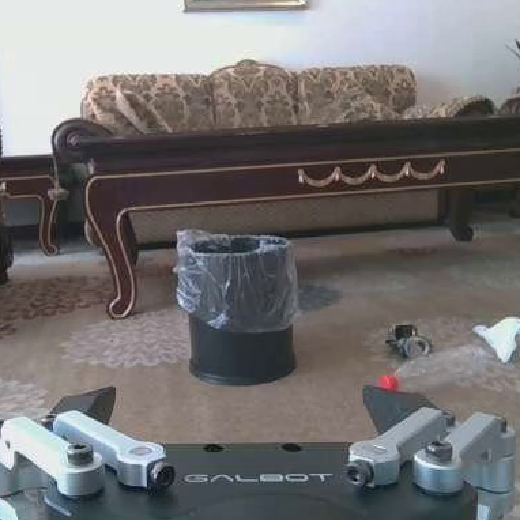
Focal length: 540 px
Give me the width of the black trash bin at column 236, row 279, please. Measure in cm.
about 22 cm
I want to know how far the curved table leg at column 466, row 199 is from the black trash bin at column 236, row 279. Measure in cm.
about 177 cm
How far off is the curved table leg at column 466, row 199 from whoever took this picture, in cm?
about 235 cm
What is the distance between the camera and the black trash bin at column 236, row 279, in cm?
about 99 cm
